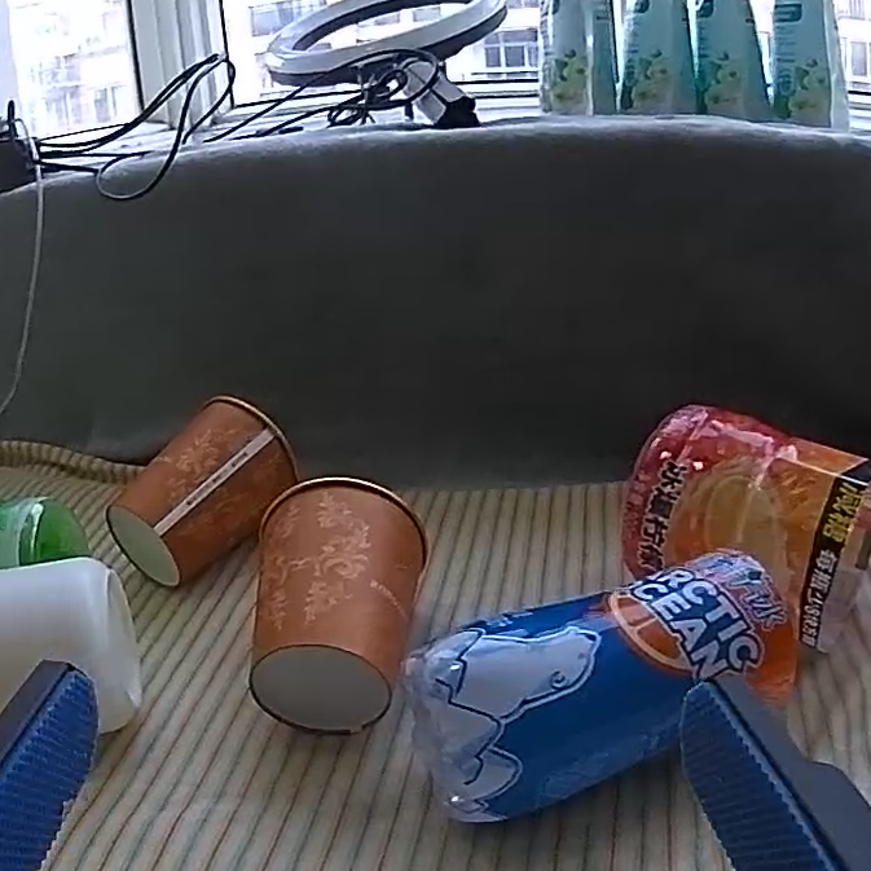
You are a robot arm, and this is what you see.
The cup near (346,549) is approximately 5.8 cm in width.
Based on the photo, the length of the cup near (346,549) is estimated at 10.2 cm.
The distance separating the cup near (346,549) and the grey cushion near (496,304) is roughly 22.0 cm.
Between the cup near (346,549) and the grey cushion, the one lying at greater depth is the grey cushion.
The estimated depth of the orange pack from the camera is 28.7 cm.
